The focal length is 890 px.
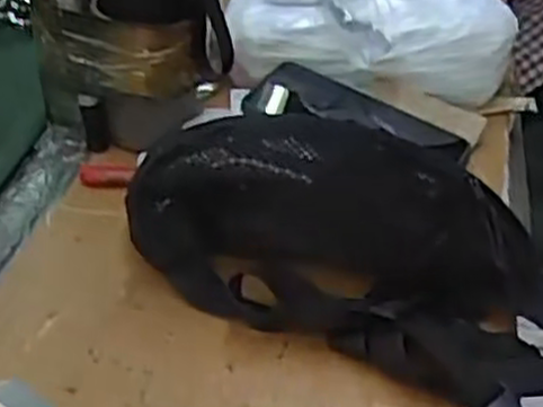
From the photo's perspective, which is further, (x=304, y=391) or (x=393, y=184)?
(x=393, y=184)

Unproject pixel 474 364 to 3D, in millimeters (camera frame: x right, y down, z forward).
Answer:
(111, 88, 487)

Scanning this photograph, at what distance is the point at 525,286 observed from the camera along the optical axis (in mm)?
523

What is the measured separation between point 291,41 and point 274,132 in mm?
160

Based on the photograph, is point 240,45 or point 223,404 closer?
point 223,404

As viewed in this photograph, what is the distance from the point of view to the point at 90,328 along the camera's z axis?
0.519 meters

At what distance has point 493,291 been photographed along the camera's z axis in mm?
518

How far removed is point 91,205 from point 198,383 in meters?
0.188

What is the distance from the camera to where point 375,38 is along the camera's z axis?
704 millimetres

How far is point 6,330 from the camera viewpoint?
51.7 cm

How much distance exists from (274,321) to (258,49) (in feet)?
0.937

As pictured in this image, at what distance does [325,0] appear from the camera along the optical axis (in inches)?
28.52

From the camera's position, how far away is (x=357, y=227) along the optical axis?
0.536 meters

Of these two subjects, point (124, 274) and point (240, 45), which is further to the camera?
point (240, 45)

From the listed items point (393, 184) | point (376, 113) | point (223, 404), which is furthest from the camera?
point (376, 113)

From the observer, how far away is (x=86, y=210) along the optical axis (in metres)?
0.618

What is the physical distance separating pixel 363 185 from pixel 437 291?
77mm

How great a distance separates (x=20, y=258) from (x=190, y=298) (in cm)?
11.8

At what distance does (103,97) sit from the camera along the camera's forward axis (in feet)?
2.136

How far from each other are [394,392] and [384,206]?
4.41 inches

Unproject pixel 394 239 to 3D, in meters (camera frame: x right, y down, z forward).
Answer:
(0.074, 0.022, 0.532)

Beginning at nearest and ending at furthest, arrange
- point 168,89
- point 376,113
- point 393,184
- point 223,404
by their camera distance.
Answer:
point 223,404 < point 393,184 < point 168,89 < point 376,113

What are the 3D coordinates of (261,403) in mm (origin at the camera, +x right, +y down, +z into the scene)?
(-5, 107, 475)
